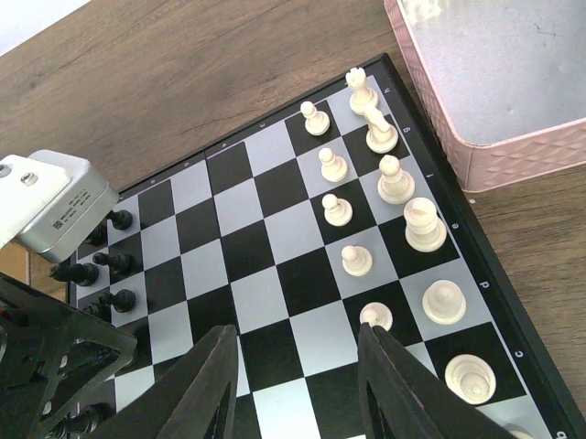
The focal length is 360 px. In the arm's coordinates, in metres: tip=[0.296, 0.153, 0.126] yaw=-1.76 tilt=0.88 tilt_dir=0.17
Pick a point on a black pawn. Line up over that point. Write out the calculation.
Black pawn: pixel (121, 219)
Going straight down, the gripper lands at: (370, 352)
Gap right in the image ≈ -0.173 m
Gap up in the image ≈ 0.091 m
Image right, in the arm's axes = (cos(yaw), sin(yaw)) = (cos(-1.76), sin(-1.76)) = (-0.188, -0.982)
Image up, in the arm's axes = (-sin(yaw), cos(yaw)) = (0.982, -0.188)
Move = gap right × image right + gap up × image up = -0.173 × (-0.188, -0.982) + 0.091 × (0.982, -0.188) = (0.122, 0.153) m
Target = tip + move = (0.296, 0.153) + (0.122, 0.153) = (0.418, 0.306) m
Length of the move = √(0.122² + 0.153²) = 0.196 m
Lined up before the move (within 0.02 m)? 0.196 ≥ 0.02, so no
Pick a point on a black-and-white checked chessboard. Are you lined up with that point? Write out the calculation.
Black-and-white checked chessboard: pixel (231, 241)
Going straight down, the gripper lands at: (370, 352)
Gap right in the image ≈ -0.083 m
Gap up in the image ≈ 0.067 m
Image right, in the arm's axes = (cos(yaw), sin(yaw)) = (cos(-1.76), sin(-1.76)) = (-0.188, -0.982)
Image up, in the arm's axes = (-sin(yaw), cos(yaw)) = (0.982, -0.188)
Move = gap right × image right + gap up × image up = -0.083 × (-0.188, -0.982) + 0.067 × (0.982, -0.188) = (0.081, 0.069) m
Target = tip + move = (0.296, 0.153) + (0.081, 0.069) = (0.377, 0.222) m
Length of the move = √(0.081² + 0.069²) = 0.106 m
Lined up (within 0.02 m)? 0.106 ≥ 0.02, so no
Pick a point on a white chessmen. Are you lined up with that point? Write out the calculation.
White chessmen: pixel (396, 187)
Going straight down, the gripper lands at: (370, 352)
Gap right in the image ≈ 0.022 m
Gap up in the image ≈ 0.080 m
Image right, in the arm's axes = (cos(yaw), sin(yaw)) = (cos(-1.76), sin(-1.76)) = (-0.188, -0.982)
Image up, in the arm's axes = (-sin(yaw), cos(yaw)) = (0.982, -0.188)
Move = gap right × image right + gap up × image up = 0.022 × (-0.188, -0.982) + 0.080 × (0.982, -0.188) = (0.074, -0.037) m
Target = tip + move = (0.296, 0.153) + (0.074, -0.037) = (0.370, 0.116) m
Length of the move = √(0.074² + (-0.037)²) = 0.083 m
Lined up (within 0.02 m)? 0.083 ≥ 0.02, so no
